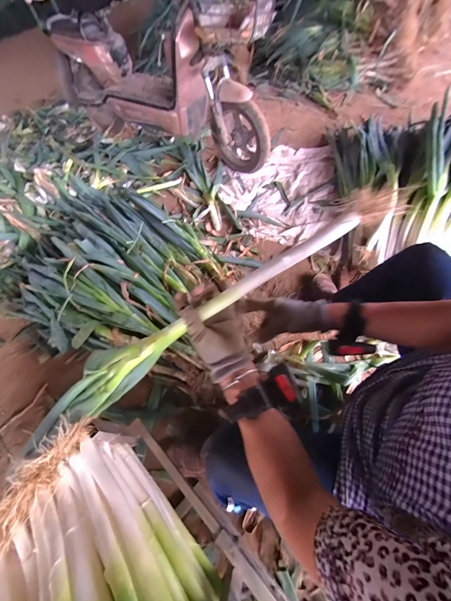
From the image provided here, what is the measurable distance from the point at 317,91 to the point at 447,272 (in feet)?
5.612

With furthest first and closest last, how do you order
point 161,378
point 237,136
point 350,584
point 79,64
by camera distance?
1. point 79,64
2. point 237,136
3. point 161,378
4. point 350,584

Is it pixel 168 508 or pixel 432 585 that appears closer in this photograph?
pixel 432 585

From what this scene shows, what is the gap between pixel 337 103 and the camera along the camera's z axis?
62.84 inches

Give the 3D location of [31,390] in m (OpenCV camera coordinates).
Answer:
(-0.678, 0.315, 0.874)

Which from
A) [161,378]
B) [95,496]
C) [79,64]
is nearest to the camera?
[95,496]

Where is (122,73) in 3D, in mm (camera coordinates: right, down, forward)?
(-545, -1201, 1320)

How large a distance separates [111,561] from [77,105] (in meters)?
2.085

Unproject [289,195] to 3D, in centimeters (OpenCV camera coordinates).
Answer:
(32.0, -52.7, 125.6)

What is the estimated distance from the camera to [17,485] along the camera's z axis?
1.483 ft

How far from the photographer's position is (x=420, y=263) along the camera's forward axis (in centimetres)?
56.5

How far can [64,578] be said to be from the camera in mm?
364

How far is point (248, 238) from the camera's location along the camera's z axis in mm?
1137

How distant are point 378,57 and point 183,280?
1849mm

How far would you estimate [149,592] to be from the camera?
13.56 inches

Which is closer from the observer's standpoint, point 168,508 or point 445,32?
point 168,508

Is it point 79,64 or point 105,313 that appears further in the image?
point 79,64

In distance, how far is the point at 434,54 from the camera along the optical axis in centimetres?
156.1

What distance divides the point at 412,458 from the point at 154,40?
9.545 ft

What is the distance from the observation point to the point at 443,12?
155.7 cm

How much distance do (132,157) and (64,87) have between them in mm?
586

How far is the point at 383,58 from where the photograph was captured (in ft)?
4.912

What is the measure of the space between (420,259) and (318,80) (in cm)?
174.2
